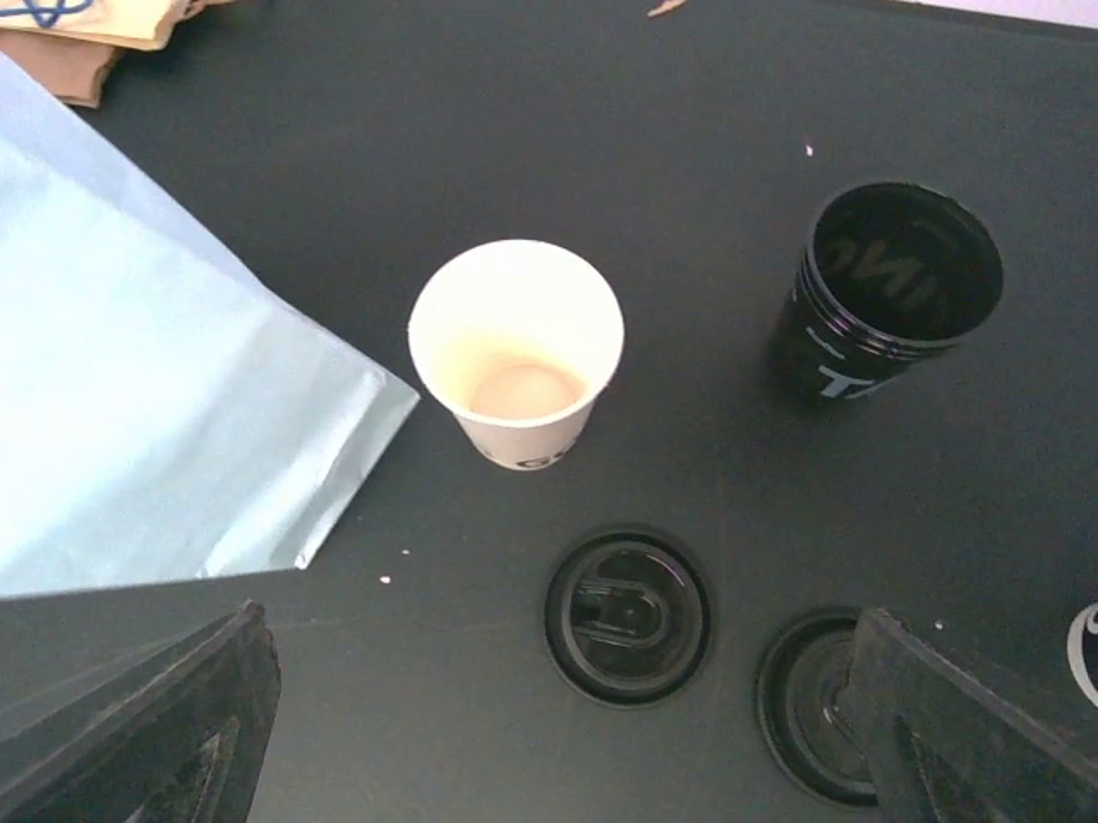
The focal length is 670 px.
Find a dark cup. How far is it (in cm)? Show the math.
Position in the image: (901, 270)
Endpoints: (856, 396), (932, 192)
Apparent span = sqrt((932 - 856)**2 + (396 - 192)**2) = 218 px
Physical span ~ 10.4 cm
Depth = focal length * physical span / apparent span = 670 * 10.4 / 218 = 32.0 cm
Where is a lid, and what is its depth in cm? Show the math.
Position in the image: (627, 607)
Endpoints: (627, 528), (627, 705)
Apparent span = 705 - 528 = 177 px
Physical span ~ 8.6 cm
Depth = focal length * physical span / apparent span = 670 * 8.6 / 177 = 32.6 cm
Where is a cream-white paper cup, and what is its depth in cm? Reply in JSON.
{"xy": [517, 326], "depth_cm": 34.2}
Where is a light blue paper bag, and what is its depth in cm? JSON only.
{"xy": [193, 432], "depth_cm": 21.7}
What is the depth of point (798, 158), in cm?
44.9
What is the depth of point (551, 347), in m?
0.356
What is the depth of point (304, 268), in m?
0.422
